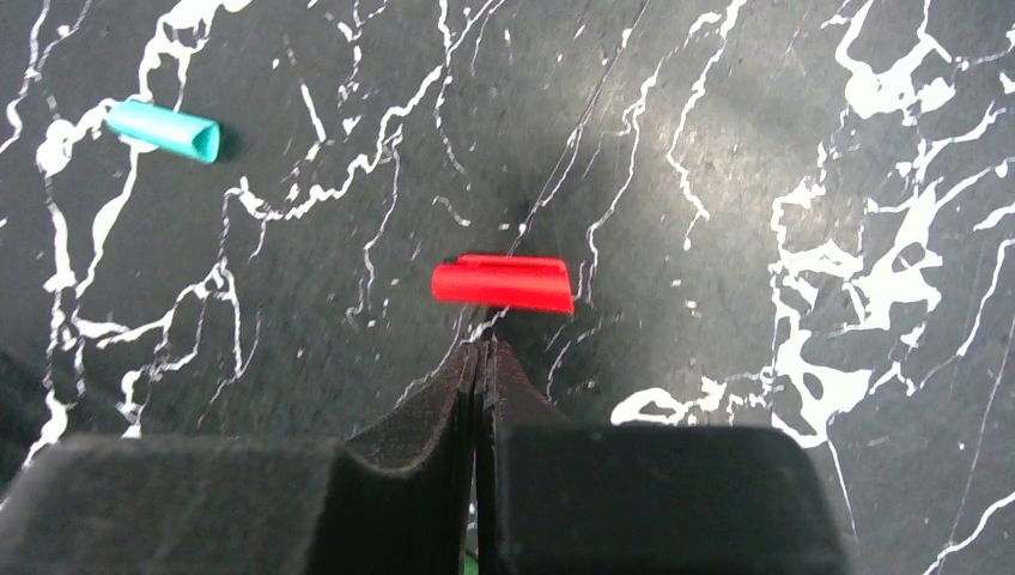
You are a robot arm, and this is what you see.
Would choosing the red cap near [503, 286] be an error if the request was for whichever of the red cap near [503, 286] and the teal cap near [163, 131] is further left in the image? yes
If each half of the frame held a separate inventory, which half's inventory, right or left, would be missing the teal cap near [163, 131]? right
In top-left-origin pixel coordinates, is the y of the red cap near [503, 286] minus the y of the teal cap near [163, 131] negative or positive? positive
